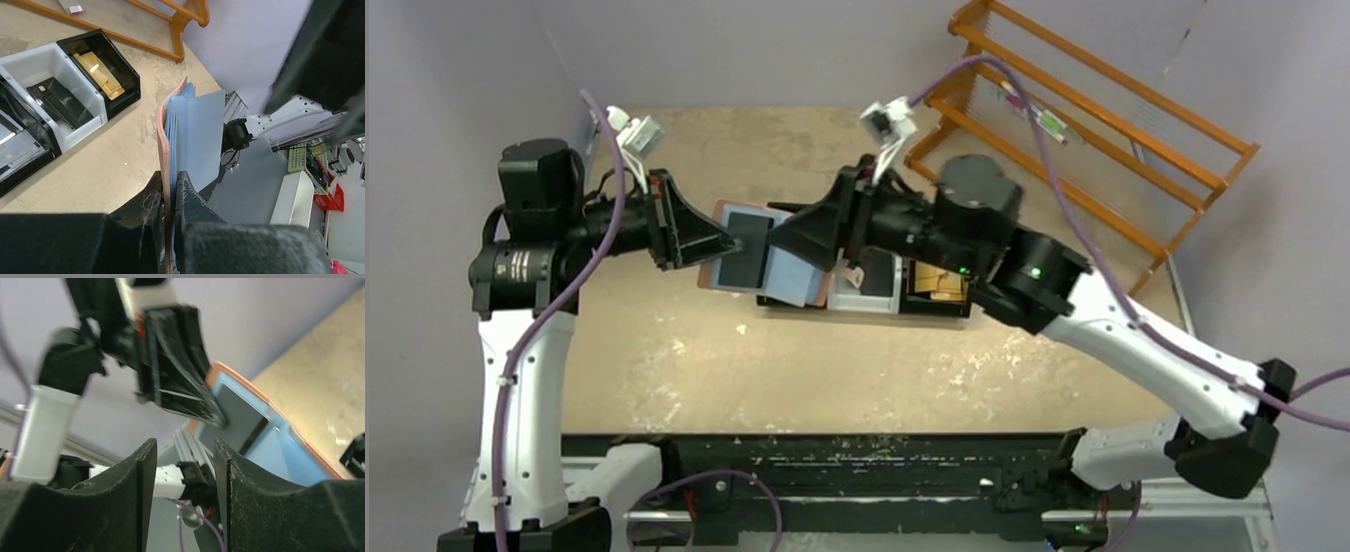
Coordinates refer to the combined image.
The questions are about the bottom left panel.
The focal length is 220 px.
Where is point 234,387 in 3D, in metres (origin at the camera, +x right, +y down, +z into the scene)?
(0.042, -0.026, 0.195)

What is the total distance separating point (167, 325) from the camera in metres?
0.202

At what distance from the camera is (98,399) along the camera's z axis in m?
0.657

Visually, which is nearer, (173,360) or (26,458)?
(173,360)

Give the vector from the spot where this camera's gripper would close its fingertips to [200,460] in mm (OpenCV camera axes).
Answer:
(43, 118, 549)

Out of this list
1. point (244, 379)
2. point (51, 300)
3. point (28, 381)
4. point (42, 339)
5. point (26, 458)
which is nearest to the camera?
point (244, 379)

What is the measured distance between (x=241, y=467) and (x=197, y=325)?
17.6 cm

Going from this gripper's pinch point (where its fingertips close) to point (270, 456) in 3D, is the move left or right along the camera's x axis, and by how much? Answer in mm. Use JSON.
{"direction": "right", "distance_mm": 70}

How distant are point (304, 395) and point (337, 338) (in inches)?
7.53

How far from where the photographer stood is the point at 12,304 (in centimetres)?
46.1

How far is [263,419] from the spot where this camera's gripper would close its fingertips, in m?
0.076

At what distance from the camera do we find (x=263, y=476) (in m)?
0.083

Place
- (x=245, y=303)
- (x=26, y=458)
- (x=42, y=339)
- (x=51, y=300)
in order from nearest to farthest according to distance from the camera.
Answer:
(x=26, y=458), (x=51, y=300), (x=42, y=339), (x=245, y=303)

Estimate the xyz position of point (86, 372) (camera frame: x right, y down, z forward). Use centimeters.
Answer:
(-12.4, -5.7, 27.7)

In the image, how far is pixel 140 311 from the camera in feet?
0.665

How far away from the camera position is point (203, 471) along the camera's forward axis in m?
0.662

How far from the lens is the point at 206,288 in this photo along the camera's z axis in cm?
55.9

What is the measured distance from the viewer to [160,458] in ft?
2.701

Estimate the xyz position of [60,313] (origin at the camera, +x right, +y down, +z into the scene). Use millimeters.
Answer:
(-282, -234, 497)

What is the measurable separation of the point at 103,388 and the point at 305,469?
0.595m

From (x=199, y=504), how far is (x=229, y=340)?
1.508 feet

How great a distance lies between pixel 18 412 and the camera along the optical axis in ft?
1.969

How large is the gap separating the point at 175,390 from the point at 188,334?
0.058 m

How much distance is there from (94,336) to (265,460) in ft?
0.794

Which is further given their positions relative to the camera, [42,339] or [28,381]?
[28,381]

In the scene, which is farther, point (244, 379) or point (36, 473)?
point (36, 473)

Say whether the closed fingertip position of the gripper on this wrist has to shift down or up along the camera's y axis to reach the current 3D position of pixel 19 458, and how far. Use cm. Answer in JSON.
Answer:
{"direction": "down", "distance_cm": 4.2}
